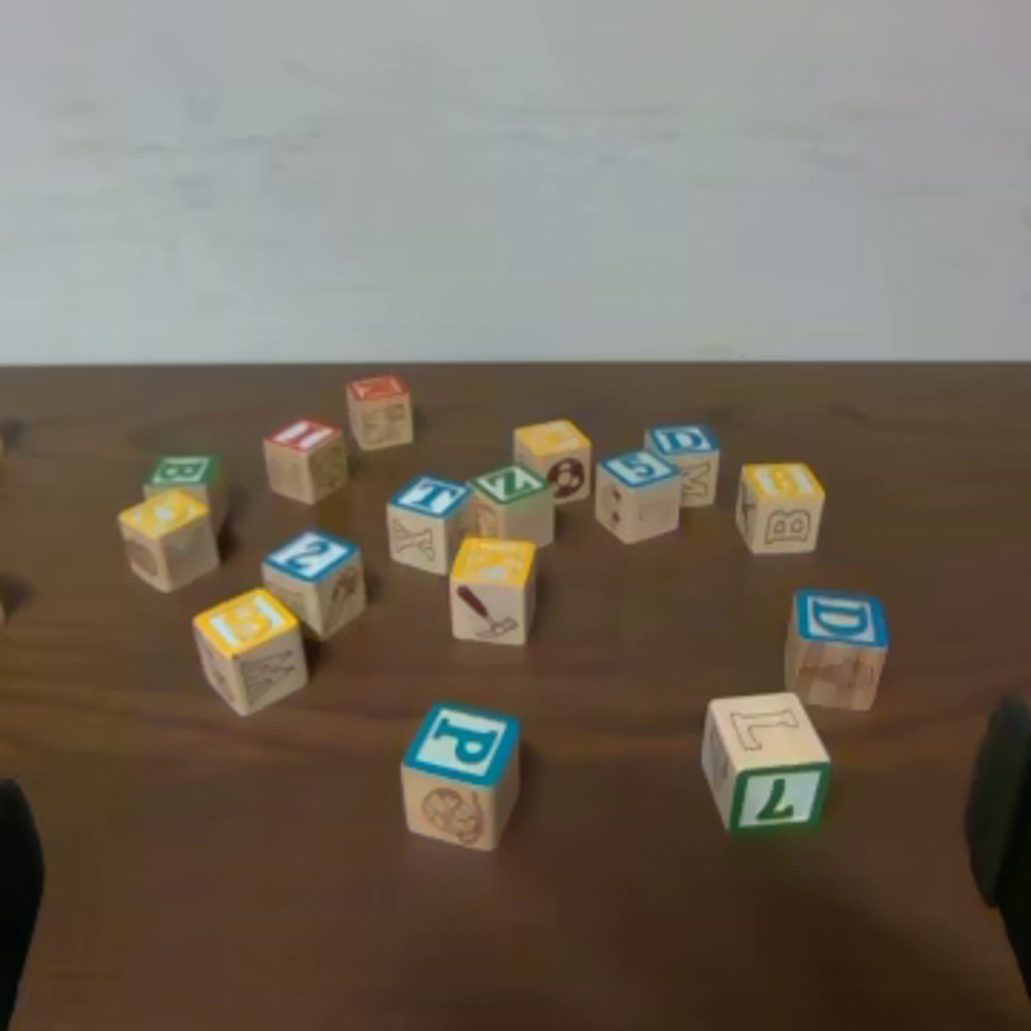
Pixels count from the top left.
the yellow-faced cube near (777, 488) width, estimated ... 0.037 m
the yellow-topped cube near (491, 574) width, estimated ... 0.033 m
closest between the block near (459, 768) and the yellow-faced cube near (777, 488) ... the block
